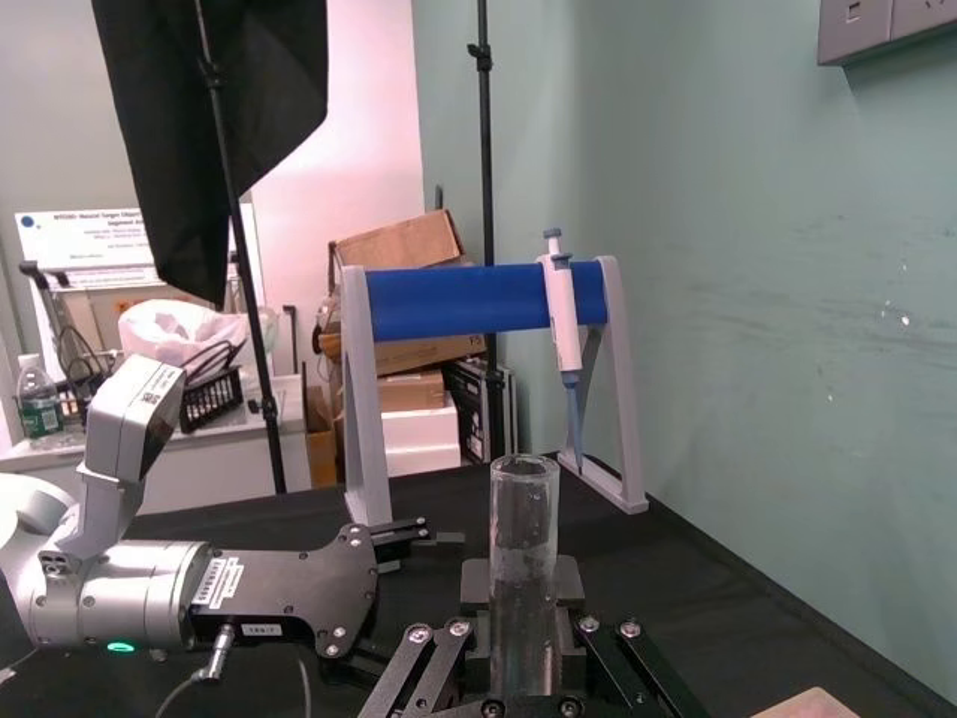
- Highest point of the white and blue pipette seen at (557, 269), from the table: 27 cm
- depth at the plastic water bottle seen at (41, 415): 110 cm
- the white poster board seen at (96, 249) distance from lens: 242 cm
